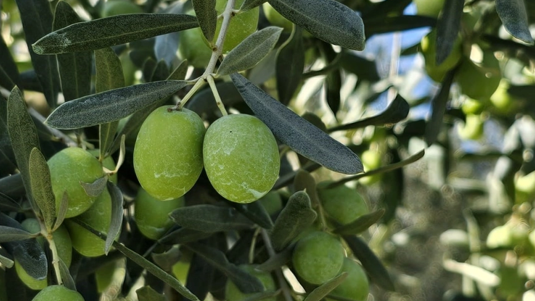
the unripe olive @ (169,152) aperture needed:
2 centimeters.
the olive leaf @ (112,31) len:
5 centimeters.
camera range to the olive leaf @ (112,31):
28 centimeters.
